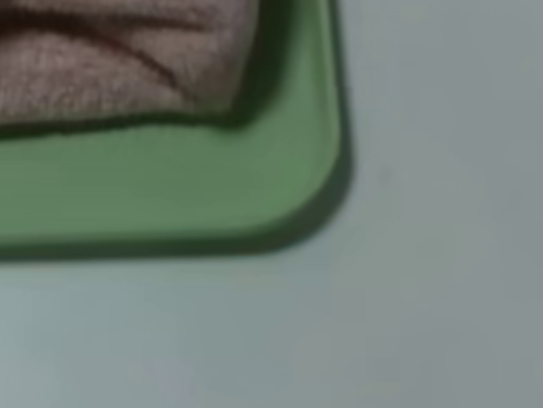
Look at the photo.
Seen from the camera, the surface at 478,404 lies at a depth of 34.7 centimeters.
The surface at 347,155 appears at a camera distance of 39.1 centimeters.
From the viewpoint of this photo, the surface at 256,271 is 36.4 centimeters away.
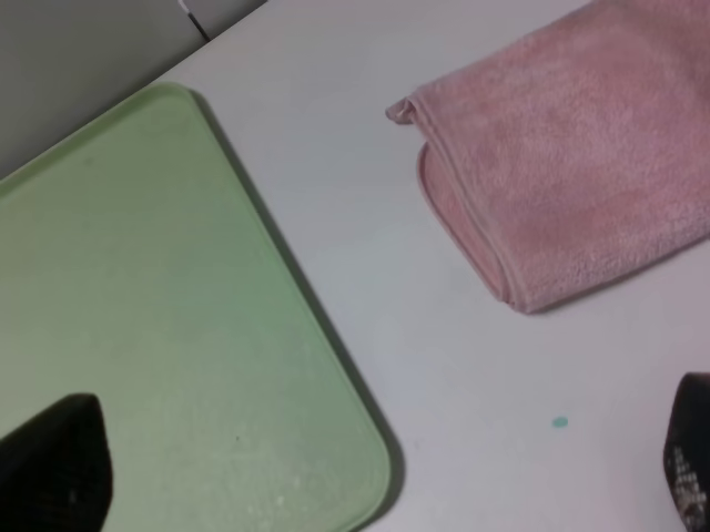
Seen from the camera, the surface at 244,202 lies at a depth of 55.8 centimeters.
The surface at 219,286 appears at a camera distance of 52.8 centimeters.
From the viewpoint of this photo, the surface at 569,432 is 40.3 centimeters away.
